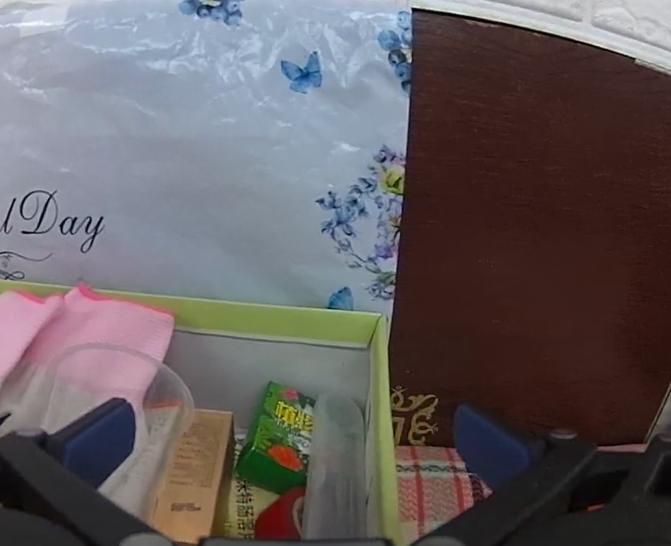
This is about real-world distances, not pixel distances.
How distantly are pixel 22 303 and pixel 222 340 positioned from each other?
0.366 ft

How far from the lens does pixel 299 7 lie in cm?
21.0

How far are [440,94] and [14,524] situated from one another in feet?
0.750

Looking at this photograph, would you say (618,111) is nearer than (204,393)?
Yes

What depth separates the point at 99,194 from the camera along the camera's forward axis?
240 millimetres

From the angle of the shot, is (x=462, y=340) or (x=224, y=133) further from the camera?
(x=462, y=340)

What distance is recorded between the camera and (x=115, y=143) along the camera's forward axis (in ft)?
0.756

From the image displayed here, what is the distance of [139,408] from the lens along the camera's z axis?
0.736 ft

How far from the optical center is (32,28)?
8.08 inches

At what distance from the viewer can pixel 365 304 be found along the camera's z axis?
0.860 ft

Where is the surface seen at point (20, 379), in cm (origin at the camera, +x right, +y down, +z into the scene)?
(-15.1, 5.2, 20.4)

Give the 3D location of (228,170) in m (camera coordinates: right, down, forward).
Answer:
(-0.051, -0.050, 0.236)

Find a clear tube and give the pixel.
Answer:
(337,465)

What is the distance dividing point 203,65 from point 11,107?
0.371 ft

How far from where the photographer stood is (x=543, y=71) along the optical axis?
21.8 centimetres

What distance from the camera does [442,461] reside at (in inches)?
11.11

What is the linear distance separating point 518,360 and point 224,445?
0.172 m

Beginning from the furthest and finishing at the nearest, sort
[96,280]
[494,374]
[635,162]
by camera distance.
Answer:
[494,374] → [96,280] → [635,162]
